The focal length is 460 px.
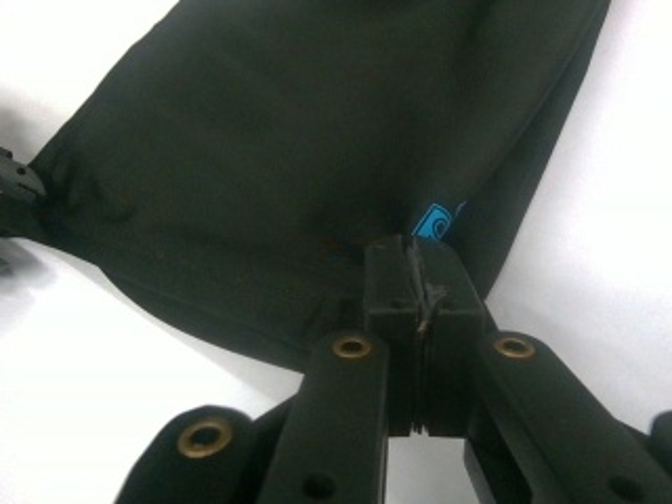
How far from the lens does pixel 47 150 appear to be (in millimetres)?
214

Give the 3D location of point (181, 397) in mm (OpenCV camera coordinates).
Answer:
(-53, 50, 159)

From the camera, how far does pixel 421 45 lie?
0.182 m

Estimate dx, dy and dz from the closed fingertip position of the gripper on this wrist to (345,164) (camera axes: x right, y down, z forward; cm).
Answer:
(-1.1, -4.0, 6.3)

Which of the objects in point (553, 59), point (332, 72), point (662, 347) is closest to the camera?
point (662, 347)

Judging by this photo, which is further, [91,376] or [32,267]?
[32,267]

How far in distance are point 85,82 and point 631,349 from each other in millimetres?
276

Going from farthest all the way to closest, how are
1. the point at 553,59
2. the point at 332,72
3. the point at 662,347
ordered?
the point at 332,72
the point at 553,59
the point at 662,347

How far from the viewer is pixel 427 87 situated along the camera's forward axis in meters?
0.176

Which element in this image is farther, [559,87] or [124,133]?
[124,133]

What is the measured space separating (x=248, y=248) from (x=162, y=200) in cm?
4.6

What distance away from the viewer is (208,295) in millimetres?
167

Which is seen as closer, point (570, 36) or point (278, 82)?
point (570, 36)

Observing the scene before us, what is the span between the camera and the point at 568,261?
0.152 metres

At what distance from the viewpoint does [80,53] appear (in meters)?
0.258

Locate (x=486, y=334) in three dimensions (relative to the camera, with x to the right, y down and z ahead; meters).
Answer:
(0.026, 0.014, 0.076)

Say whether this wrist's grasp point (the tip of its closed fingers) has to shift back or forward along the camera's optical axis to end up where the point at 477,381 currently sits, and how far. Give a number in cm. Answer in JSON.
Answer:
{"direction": "back", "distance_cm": 4.1}

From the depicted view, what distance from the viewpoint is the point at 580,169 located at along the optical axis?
16.6 cm

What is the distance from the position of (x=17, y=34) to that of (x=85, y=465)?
256 mm

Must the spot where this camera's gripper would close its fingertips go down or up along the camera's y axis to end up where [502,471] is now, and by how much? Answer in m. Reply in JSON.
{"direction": "down", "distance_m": 0.025}

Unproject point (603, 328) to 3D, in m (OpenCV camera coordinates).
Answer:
(0.085, 0.024, 0.140)

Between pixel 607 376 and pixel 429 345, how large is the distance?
0.088 metres

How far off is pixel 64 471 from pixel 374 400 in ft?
0.474

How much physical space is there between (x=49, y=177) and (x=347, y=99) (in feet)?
0.450

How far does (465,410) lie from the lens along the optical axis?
0.261 ft

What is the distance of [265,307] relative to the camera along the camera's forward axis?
6.12 inches

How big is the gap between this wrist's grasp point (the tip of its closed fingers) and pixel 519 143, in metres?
0.082
